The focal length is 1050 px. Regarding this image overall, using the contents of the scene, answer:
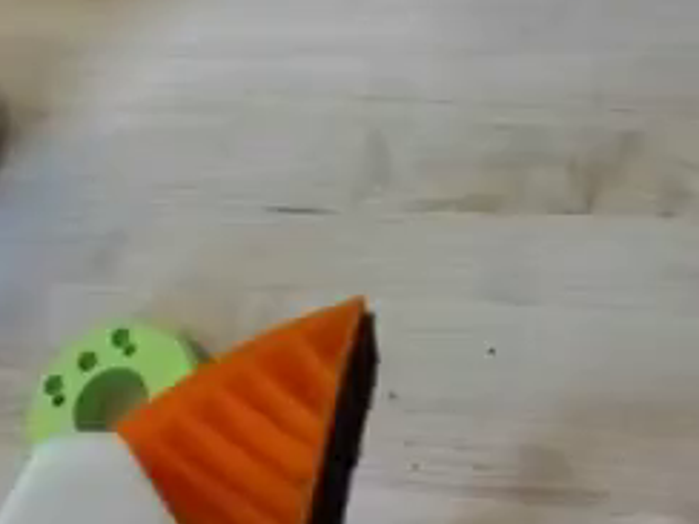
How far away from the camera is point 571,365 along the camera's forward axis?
0.456 metres

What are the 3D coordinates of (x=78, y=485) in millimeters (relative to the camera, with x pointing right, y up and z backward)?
(-40, -34, -168)

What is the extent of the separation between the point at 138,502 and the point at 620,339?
12.82 inches

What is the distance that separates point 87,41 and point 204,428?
500 mm

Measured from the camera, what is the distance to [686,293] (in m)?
0.450

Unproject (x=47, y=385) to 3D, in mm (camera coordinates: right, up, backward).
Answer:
(-141, -60, -530)

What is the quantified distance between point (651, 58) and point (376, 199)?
152mm

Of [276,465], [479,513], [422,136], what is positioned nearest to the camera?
[276,465]

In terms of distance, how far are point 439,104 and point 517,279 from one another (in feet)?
0.354

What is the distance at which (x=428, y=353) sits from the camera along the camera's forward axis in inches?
19.05

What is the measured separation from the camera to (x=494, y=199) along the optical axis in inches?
19.82

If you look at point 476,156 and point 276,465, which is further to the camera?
point 476,156

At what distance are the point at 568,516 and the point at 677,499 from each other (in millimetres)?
46

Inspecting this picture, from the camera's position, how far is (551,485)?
0.438m

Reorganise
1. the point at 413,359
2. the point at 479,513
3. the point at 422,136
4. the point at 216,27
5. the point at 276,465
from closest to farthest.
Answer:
the point at 276,465 < the point at 479,513 < the point at 413,359 < the point at 422,136 < the point at 216,27

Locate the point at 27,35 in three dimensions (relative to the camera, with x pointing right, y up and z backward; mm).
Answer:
(-182, 130, -657)

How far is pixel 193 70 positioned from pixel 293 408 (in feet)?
1.470

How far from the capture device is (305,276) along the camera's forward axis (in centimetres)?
52.4

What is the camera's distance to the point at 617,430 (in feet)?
1.432

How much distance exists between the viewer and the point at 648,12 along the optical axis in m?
0.514

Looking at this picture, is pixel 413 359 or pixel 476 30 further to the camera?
pixel 476 30

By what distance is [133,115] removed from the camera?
23.75 inches
